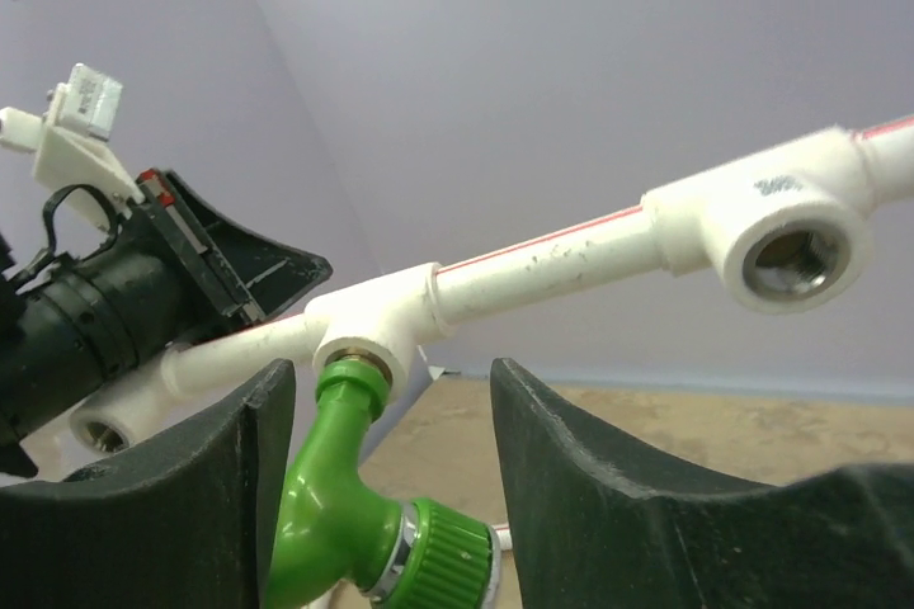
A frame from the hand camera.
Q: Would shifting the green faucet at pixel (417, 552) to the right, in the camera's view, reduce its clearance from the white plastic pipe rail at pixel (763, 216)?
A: yes
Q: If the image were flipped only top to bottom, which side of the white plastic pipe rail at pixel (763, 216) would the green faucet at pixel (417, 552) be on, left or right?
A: left
